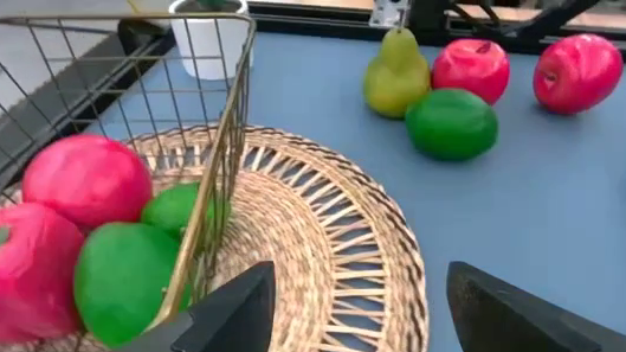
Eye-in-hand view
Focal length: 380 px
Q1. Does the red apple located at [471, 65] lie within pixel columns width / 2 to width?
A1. Yes

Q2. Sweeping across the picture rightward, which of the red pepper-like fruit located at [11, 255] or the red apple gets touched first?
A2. The red pepper-like fruit

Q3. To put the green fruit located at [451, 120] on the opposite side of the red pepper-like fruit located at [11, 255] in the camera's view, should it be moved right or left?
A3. Left

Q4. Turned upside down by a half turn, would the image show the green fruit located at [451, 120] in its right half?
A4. No

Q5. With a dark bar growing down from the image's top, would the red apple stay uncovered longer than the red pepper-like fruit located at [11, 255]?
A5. No

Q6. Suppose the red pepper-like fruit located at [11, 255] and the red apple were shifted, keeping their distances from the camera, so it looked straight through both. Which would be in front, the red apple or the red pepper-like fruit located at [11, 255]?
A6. The red pepper-like fruit

